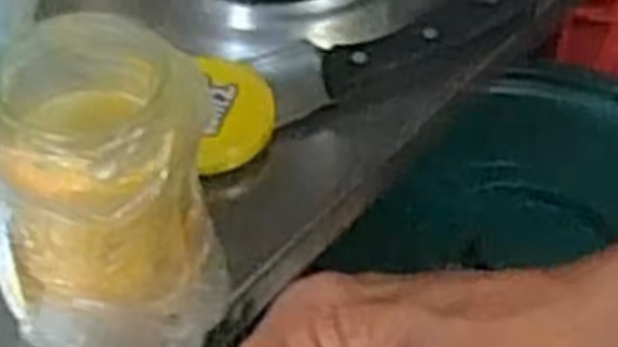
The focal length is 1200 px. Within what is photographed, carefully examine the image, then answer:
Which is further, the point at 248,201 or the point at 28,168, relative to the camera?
the point at 248,201

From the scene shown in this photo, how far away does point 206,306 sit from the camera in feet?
1.669

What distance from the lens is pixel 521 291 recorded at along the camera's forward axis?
12.71 inches

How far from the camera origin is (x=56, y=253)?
468 millimetres

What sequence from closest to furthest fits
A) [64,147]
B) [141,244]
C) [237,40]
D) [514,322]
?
[514,322] → [64,147] → [141,244] → [237,40]

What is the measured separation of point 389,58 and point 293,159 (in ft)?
0.236

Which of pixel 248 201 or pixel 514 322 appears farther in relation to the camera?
pixel 248 201

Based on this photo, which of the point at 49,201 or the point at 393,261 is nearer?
the point at 49,201

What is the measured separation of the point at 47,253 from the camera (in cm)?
46.8

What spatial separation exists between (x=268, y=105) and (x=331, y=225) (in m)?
0.067

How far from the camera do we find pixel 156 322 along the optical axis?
0.493 m

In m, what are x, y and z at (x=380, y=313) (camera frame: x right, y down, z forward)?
(0.019, 0.038, 0.326)

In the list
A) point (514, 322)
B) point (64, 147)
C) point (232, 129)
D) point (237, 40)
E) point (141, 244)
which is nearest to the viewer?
point (514, 322)

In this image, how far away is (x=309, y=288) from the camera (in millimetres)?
335

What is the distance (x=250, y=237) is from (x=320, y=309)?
253 mm

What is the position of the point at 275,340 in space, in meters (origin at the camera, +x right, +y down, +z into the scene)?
(-0.009, 0.046, 0.332)

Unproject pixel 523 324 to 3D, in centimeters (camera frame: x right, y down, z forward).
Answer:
(5.4, 3.9, 31.1)

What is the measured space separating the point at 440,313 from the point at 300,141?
275 millimetres

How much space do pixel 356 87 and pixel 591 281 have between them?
0.291 m

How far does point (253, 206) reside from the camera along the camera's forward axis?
23.09 inches

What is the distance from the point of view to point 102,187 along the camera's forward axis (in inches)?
16.96

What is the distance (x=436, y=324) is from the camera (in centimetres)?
31.5

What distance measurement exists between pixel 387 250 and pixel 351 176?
0.046m
